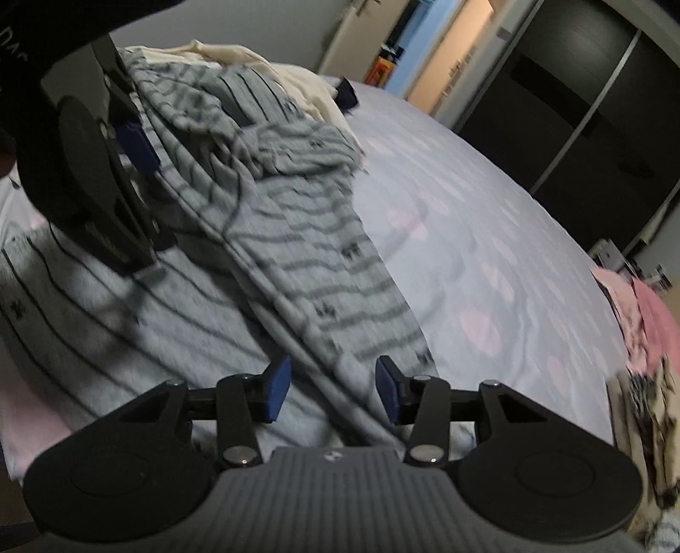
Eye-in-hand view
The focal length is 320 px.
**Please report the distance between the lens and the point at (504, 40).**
1.583 m.

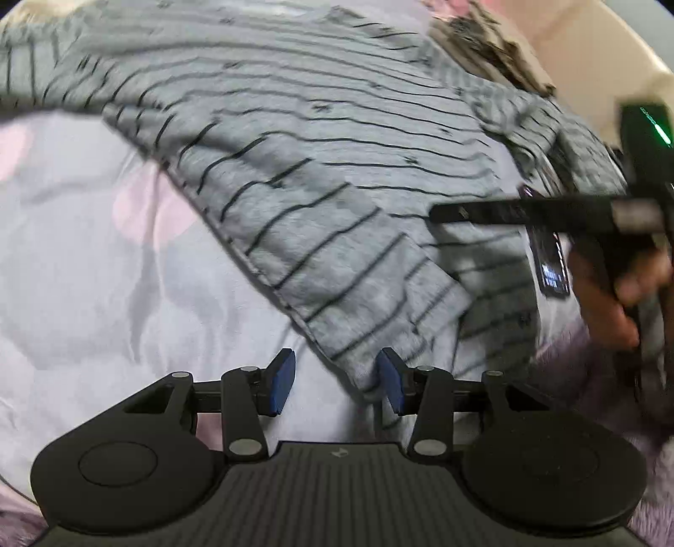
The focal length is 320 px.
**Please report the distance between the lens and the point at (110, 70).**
0.178 m.

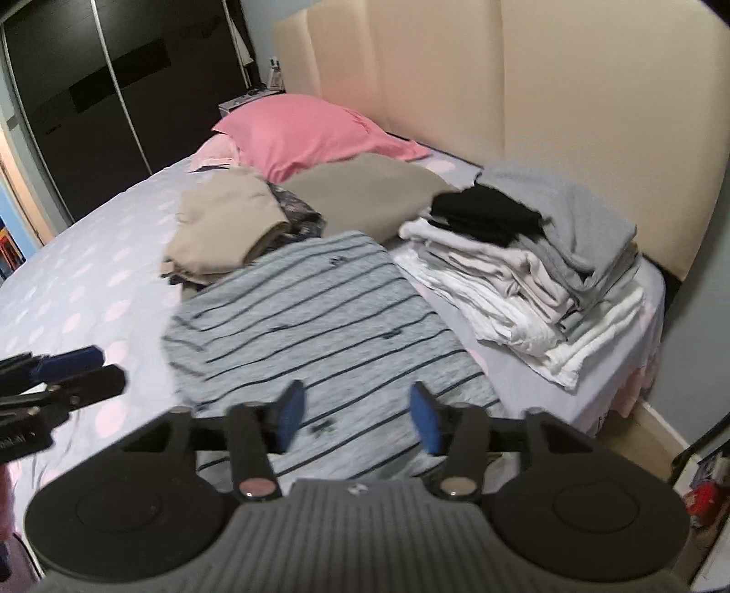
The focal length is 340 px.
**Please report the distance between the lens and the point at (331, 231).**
0.580 m.

